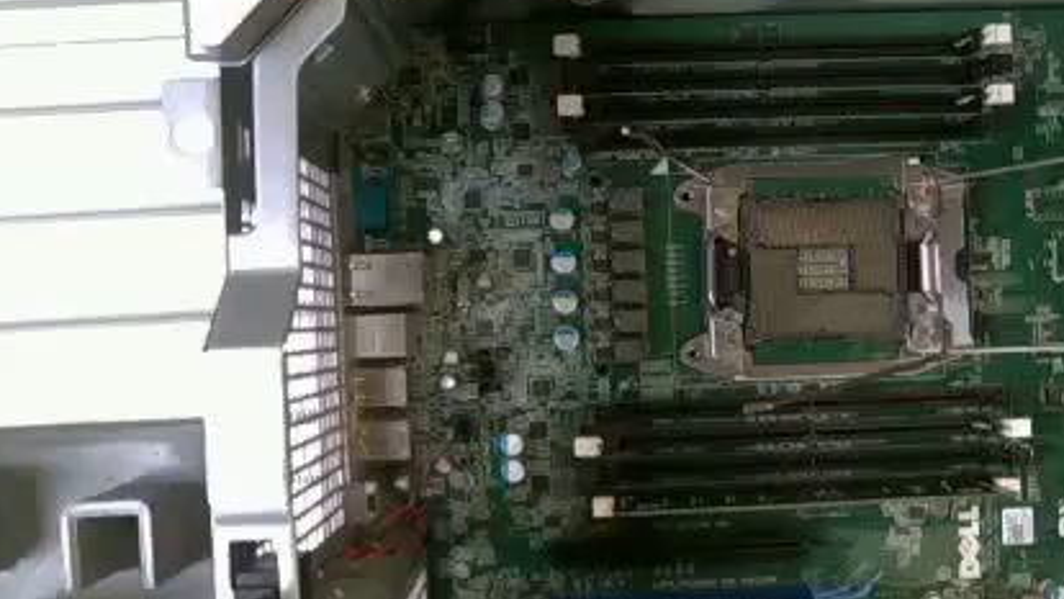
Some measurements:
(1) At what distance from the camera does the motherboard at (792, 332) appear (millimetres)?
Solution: 358
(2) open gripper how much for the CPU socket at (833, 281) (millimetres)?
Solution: 87
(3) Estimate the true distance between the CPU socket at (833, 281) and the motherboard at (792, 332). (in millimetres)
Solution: 23
